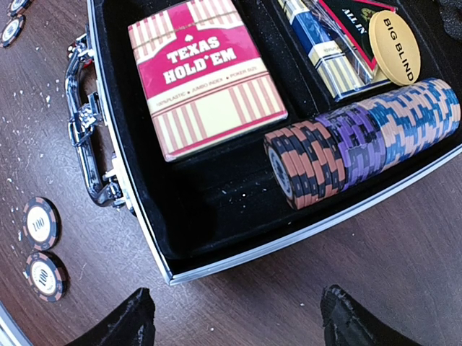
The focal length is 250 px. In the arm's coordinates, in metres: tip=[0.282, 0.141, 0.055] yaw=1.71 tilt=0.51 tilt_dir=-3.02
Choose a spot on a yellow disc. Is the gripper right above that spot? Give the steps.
Yellow disc: at (393, 43)
Going straight down, the gripper lands at: (238, 270)
Gap right in the image ~ 0.091 m
Gap up in the image ~ 0.127 m
Image right, in the arm's axes = (cos(yaw), sin(yaw)) = (cos(1.71), sin(1.71)) = (-0.139, 0.990)
Image up, in the arm's axes = (-sin(yaw), cos(yaw)) = (-0.990, -0.139)
Move = gap right * image right + gap up * image up = 0.091 * (-0.139, 0.990) + 0.127 * (-0.990, -0.139) = (-0.138, 0.072) m
Target = tip + move = (0.282, 0.141) + (-0.138, 0.072) = (0.144, 0.213) m
Distance to move = sqrt((-0.138)**2 + 0.072**2) = 0.156 m
Lined up (within 0.02 m)? 0.156 >= 0.02, so no
